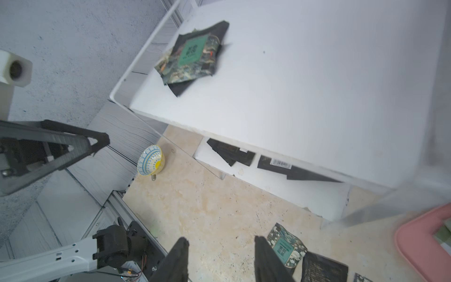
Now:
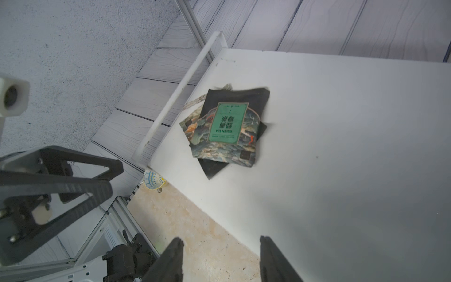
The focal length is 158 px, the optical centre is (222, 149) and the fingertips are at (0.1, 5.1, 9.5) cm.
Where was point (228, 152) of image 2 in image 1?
[191, 68]
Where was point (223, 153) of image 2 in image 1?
[188, 71]
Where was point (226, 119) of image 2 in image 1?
[191, 48]
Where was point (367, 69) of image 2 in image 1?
out of view
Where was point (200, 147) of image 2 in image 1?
[169, 74]
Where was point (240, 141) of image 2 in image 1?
[202, 58]
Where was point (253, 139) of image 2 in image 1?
[213, 54]
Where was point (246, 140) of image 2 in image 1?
[207, 56]
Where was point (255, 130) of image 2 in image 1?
[214, 48]
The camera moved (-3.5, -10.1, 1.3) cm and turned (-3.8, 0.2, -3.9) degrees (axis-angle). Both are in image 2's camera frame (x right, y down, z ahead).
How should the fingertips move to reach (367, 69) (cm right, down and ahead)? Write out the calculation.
In image 1: out of view, so can't triangulate
Depth ≈ 14.4 cm
Right of the camera ≈ 13.3 cm
Down from the camera ≈ -6.8 cm
Offset = (right, down, depth) - fingertips = (13.3, -6.8, 14.4) - (0.1, 5.1, 9.5) = (13.2, -11.9, 4.9) cm
If I closed now, would that point be between the fingertips? no
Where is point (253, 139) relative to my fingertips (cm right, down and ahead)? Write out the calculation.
In image 1: (213, 54)
Lens distortion: small
Without the rotation = (213, 54) rotated by (3.8, -0.2, 3.9) degrees = (219, 39)
Shift in y = 39 - 139 = -100 px
Pixels from centre = 39 - 149 = -110 px
Depth = (focal length · move down - pixels from centre · move ahead) / shift = (158 · (-10.1) - (-110) · 1.3) / (-100) = (-1595.8 - (-143)) / (-100) = -1452.8 / (-100) = 14.5 cm
Right of the camera = (x - centre x) · depth / focal length = (253 - 222) · 14.5 / 158 = 2.8 cm
Down from the camera = (y - centre y) · depth / focal length = (139 - 149) · 14.5 / 158 = -0.9 cm
Offset = (right, down, depth) - fingertips = (2.8, -0.9, 14.5) - (0.1, 5.1, 9.5) = (2.7, -6.0, 5.0) cm
If I closed now, would that point be between the fingertips? no
